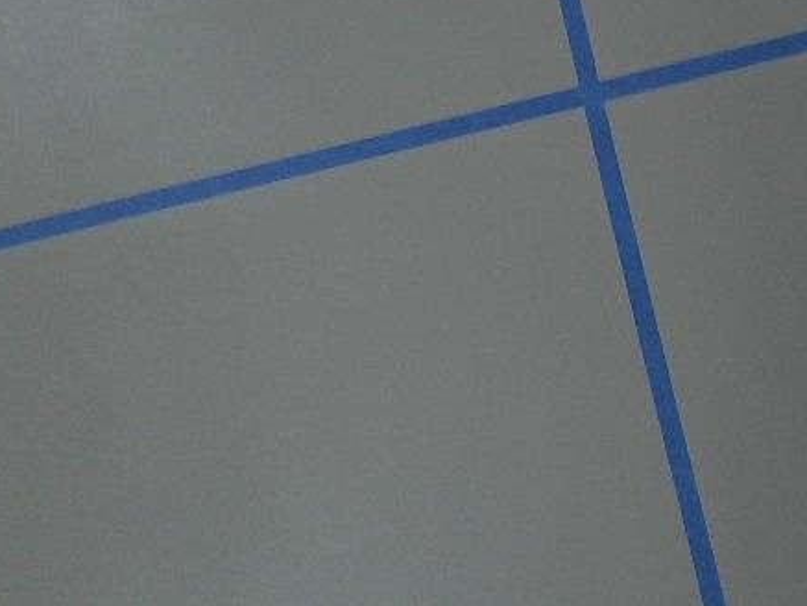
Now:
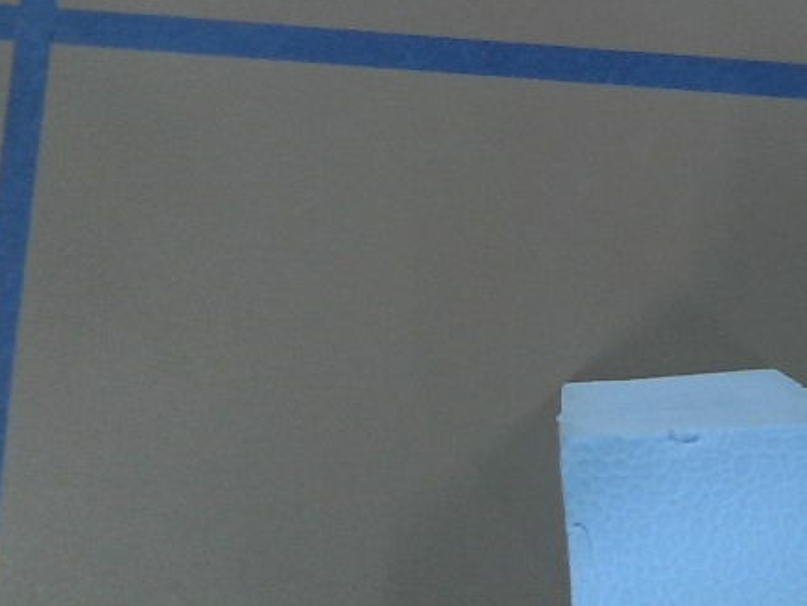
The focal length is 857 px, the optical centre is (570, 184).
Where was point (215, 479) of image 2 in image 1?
[775, 309]
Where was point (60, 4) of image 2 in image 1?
[600, 78]
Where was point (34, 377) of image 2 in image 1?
[657, 285]
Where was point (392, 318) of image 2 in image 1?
out of view
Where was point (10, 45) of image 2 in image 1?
[582, 110]
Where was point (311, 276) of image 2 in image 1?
[789, 182]
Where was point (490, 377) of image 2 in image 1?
out of view
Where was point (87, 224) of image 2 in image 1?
[657, 192]
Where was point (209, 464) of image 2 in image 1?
[769, 302]
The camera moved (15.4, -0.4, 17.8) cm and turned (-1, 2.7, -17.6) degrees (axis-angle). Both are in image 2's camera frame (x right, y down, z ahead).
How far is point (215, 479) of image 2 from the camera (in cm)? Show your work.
Match in image 1: (775, 309)
Lens distortion: small
Corrected for the turn = (775, 309) rotated by (1, -2.7, 17.6) degrees = (688, 342)
Parallax in x = 688 - 215 = 473 px
Pixels from centre = 688 - 570 = 118 px
Depth = (focal length * move right - pixels from centre * move ahead) / parallax = (857 * 15.4 - 118 * 17.8) / 473 = (13197.8 - 2100.4) / 473 = 11097.4 / 473 = 23.5 cm
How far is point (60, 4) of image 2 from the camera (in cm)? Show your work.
Match in image 1: (600, 78)
Lens distortion: small
Corrected for the turn = (600, 78) rotated by (1, -2.7, 17.6) degrees = (593, 71)
Parallax in x = 593 - 60 = 533 px
Pixels from centre = 593 - 570 = 23 px
Depth = (focal length * move right - pixels from centre * move ahead) / parallax = (857 * 15.4 - 23 * 17.8) / 533 = (13197.8 - 409.4) / 533 = 12788.4 / 533 = 24.0 cm
